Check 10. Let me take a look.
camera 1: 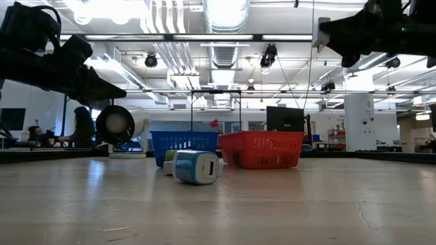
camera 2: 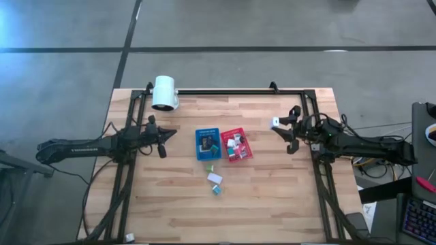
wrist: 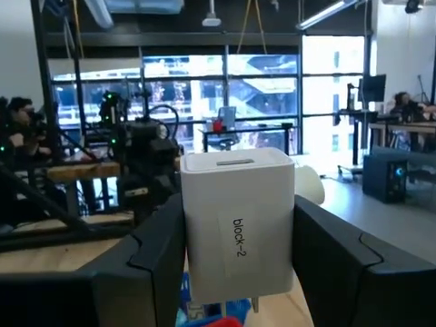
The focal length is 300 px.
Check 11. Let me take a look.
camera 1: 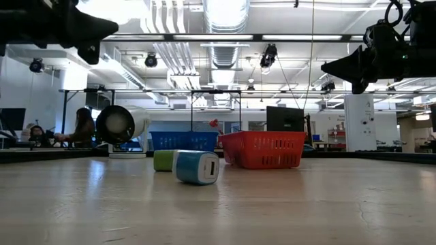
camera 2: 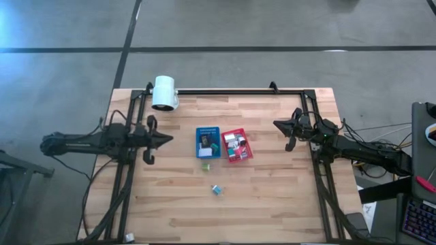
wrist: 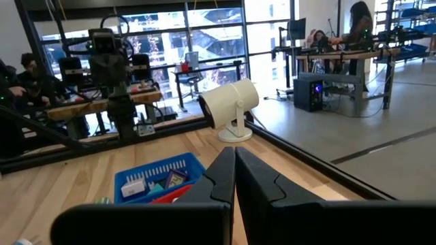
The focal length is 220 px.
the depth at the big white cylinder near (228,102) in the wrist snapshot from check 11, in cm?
60 cm

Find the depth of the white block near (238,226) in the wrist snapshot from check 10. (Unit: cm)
9 cm

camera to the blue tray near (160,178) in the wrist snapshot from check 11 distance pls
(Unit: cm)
45 cm

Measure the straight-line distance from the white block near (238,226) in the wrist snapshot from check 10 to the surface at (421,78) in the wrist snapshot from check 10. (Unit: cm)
468 cm

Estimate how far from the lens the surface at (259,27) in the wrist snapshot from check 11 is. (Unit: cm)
455 cm

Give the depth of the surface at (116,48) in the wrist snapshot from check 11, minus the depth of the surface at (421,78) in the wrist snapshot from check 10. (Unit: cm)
-328 cm

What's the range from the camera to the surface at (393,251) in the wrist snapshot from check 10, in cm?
7 cm

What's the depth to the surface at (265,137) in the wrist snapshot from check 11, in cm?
63 cm

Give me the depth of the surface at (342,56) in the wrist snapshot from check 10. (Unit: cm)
456 cm

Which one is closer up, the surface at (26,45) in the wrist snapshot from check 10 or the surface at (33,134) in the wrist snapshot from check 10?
the surface at (33,134) in the wrist snapshot from check 10

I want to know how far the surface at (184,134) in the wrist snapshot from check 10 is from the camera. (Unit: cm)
437 cm

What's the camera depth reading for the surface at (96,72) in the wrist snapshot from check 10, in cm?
392 cm

